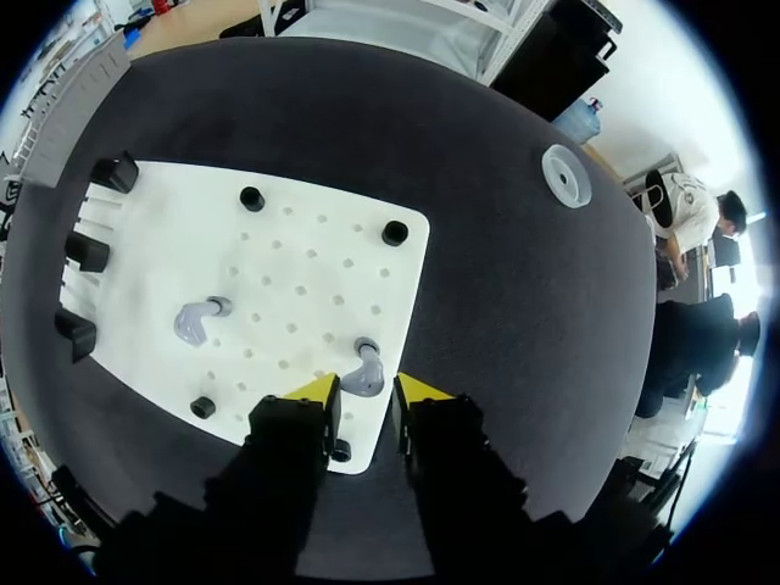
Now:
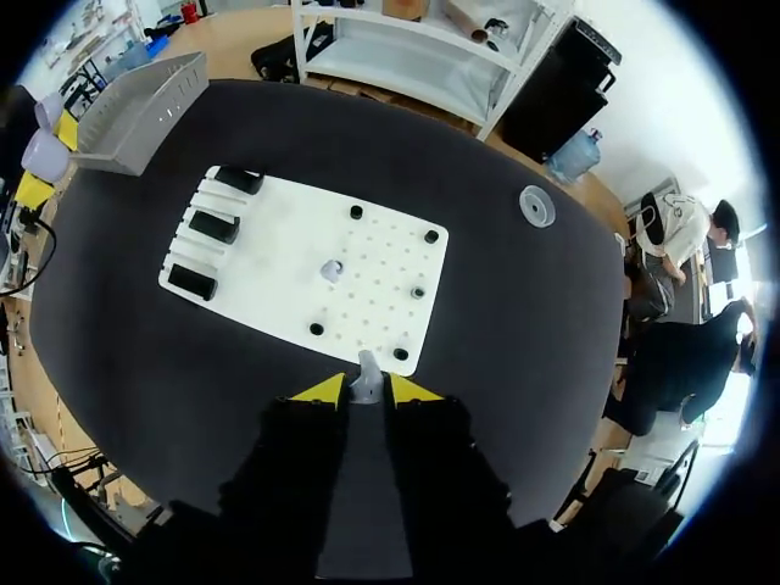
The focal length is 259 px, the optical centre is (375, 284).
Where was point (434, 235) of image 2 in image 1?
[400, 230]
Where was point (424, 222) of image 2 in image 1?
[385, 206]
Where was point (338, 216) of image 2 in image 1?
[227, 208]
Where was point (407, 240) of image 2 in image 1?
[349, 243]
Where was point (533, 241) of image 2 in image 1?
[564, 232]
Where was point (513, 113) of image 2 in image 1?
[505, 81]
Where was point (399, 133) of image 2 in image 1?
[347, 69]
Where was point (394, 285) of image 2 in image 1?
[323, 333]
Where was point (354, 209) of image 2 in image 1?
[246, 192]
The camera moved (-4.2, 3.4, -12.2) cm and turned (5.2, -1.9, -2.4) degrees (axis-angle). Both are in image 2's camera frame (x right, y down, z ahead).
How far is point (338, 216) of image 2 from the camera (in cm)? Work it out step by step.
Match in image 1: (227, 208)
Lens distortion: too large to triangulate
Estimated depth ≈ 25.6 cm
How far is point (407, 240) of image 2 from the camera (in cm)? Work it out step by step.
Match in image 1: (349, 243)
Lens distortion: small
Corrected for the turn = (349, 243) rotated by (-5.2, 1.9, 2.4) degrees = (359, 266)
Parallax in x = 359 − 407 = -48 px
Pixels from centre = 359 − 375 = -16 px
Depth = (focal length × move right − pixels from centre × move ahead) ÷ parallax = (259 × (-4.2) − (-16) × (-12.2)) ÷ (-48) = (-1087.8 − 195.2) ÷ (-48) = -1283 ÷ (-48) = 26.7 cm
